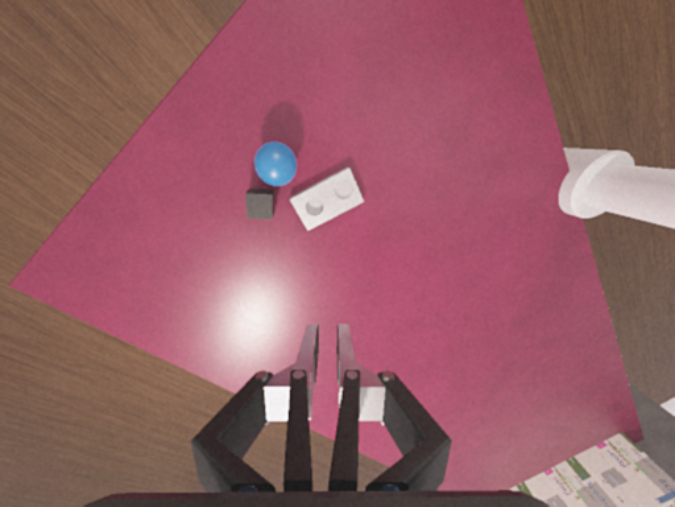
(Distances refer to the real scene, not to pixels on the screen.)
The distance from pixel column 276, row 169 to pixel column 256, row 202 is 4.6 centimeters.
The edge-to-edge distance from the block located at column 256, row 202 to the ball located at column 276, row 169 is 0.9 centimeters.
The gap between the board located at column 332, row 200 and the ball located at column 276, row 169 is 2.0 centimeters.
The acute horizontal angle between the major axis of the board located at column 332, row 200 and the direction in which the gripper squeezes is 27°.
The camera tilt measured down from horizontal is 62°.
